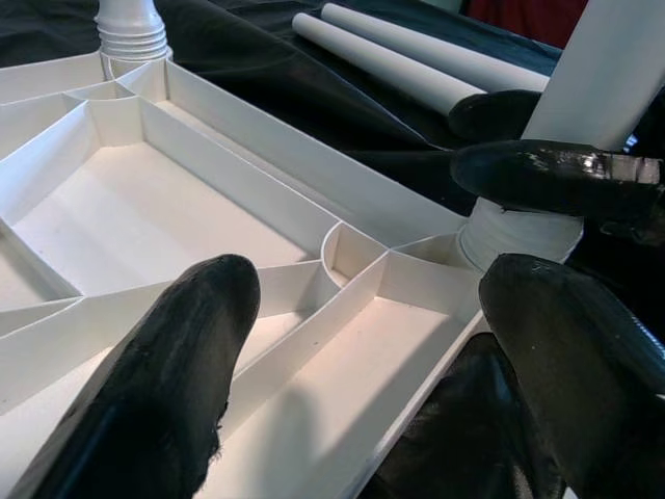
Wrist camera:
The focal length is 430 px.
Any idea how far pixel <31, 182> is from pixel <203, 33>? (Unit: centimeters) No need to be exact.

23

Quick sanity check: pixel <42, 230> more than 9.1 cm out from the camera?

Yes.

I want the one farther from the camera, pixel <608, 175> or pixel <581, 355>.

pixel <608, 175>

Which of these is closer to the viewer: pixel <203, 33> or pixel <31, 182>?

pixel <31, 182>

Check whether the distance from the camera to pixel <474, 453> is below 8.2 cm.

No.

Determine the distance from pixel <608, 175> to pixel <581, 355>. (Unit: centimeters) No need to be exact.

10

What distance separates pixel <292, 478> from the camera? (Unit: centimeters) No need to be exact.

15

